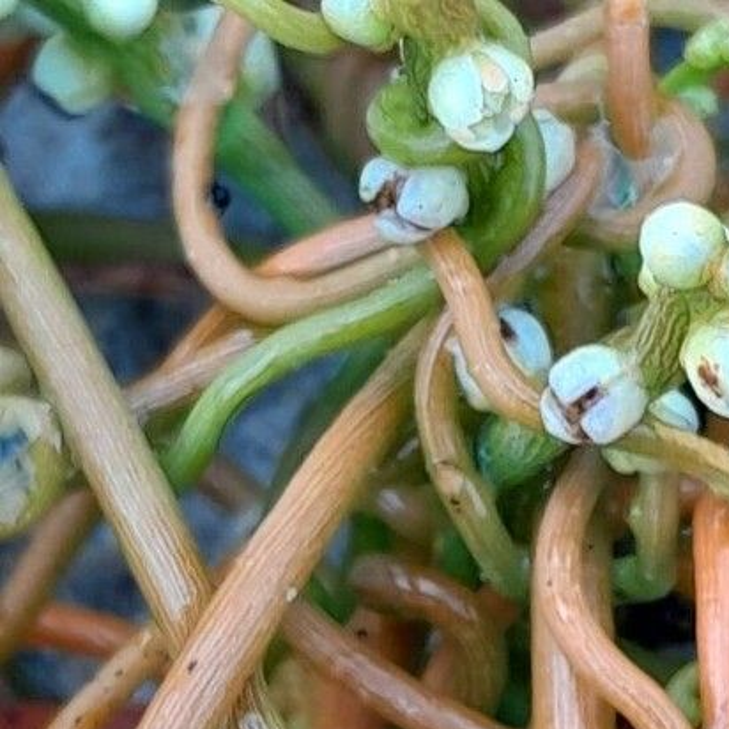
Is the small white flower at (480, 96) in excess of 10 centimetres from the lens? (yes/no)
no

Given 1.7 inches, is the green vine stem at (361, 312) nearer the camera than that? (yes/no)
no

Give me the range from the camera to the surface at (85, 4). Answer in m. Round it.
It's roughly 0.07 metres from the lens.

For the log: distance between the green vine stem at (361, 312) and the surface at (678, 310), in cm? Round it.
About 1 centimetre apart.

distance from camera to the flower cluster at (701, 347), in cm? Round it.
Approximately 6 centimetres.

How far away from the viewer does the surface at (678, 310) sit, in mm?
58 millimetres from the camera.

